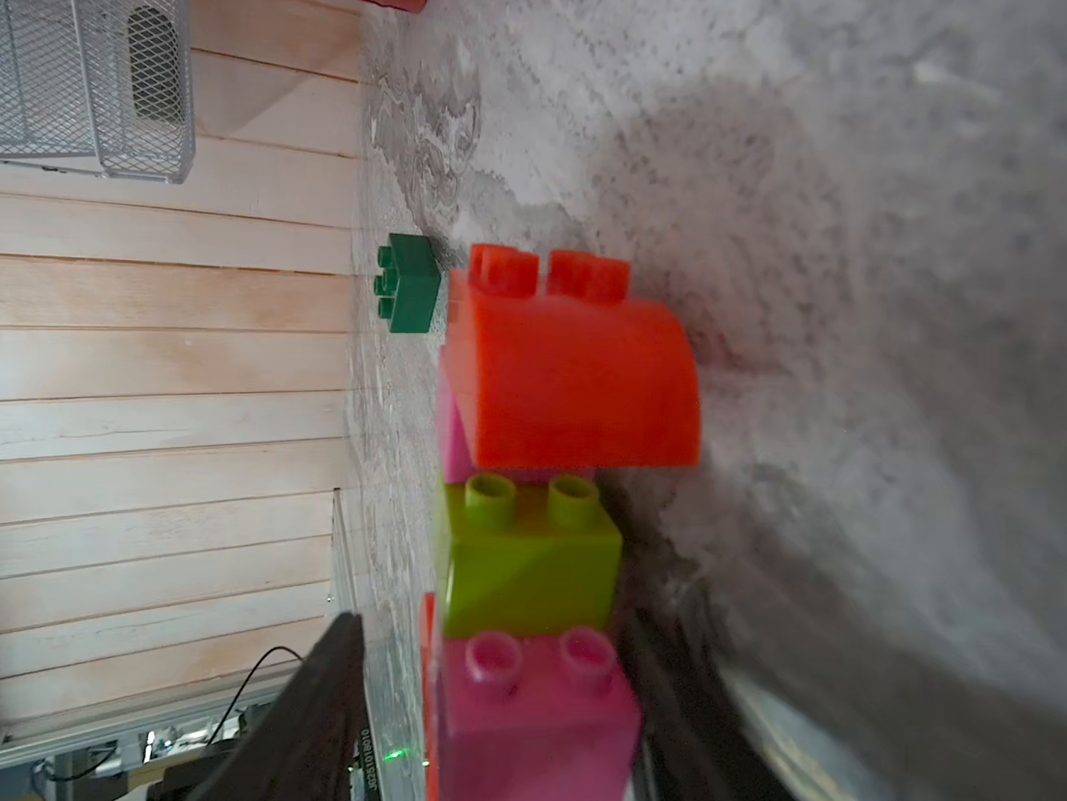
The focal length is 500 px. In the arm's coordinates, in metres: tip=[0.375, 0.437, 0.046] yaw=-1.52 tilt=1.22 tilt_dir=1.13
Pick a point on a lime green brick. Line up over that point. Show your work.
Lime green brick: at (526, 559)
Where the gripper would land: (625, 612)
Gap right in the image: about 0.016 m (measured parallel to the ground, though from here the point appears left of the landing spot)
Gap up in the image: about 0.020 m
Image right, in the arm's axes = (cos(yaw), sin(yaw)) = (cos(-1.52), sin(-1.52)) = (0.051, -0.999)
Image up, in the arm's axes = (-sin(yaw), cos(yaw)) = (0.999, 0.051)
Move = gap right * image right + gap up * image up = 0.016 * (0.051, -0.999) + 0.020 * (0.999, 0.051) = (0.021, -0.015) m
Target = tip + move = (0.375, 0.437) + (0.021, -0.015) = (0.396, 0.422) m
Length of the move = sqrt(0.021^2 + (-0.015)^2) = 0.026 m
Lined up to begin with (within 0.02 m)? 0.026 >= 0.02, so no
